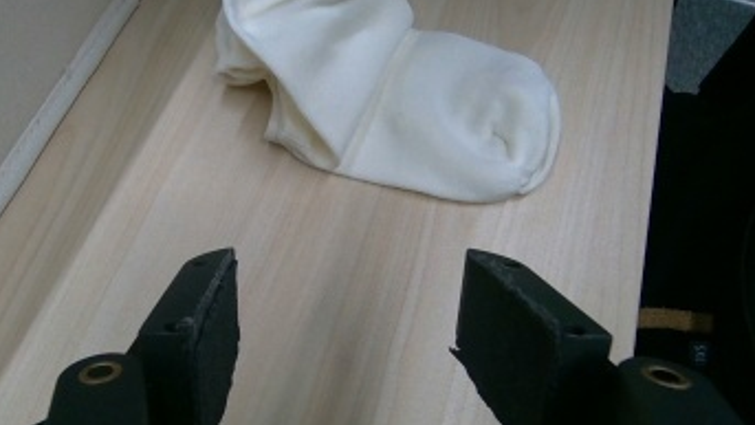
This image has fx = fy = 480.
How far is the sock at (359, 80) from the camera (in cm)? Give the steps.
Physical size ≈ 15.2 cm
Endpoints: (216, 48), (560, 125)
Size in pixels = √((560 - 216)² + (125 - 48)²) = 353 px
Depth = focal length · physical size / size in pixels = 480 · 15.2 / 353 = 20.7 cm
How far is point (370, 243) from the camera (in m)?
0.185
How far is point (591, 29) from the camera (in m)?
0.224
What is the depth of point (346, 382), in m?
0.168
